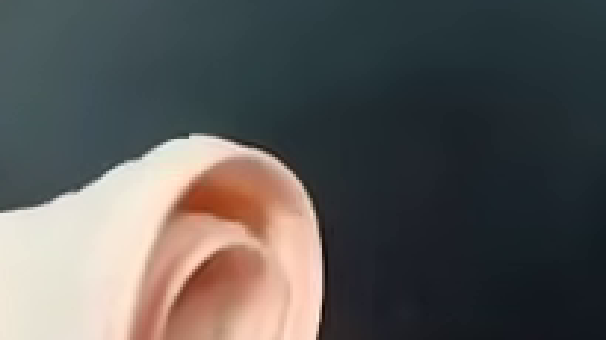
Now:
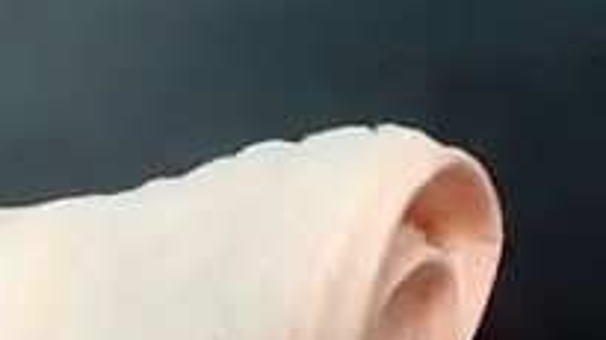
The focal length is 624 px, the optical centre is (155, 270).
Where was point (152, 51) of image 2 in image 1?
[90, 77]
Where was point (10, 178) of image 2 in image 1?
out of view
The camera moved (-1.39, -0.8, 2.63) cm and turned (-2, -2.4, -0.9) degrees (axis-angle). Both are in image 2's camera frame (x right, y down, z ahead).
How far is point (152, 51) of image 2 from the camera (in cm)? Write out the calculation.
Same point in image 1: (90, 77)
Lens distortion: too large to triangulate
Estimated depth ≈ 22.1 cm
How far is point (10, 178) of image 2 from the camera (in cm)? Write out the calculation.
Same point in image 1: out of view, so can't triangulate
Estimated depth ≈ 30.6 cm
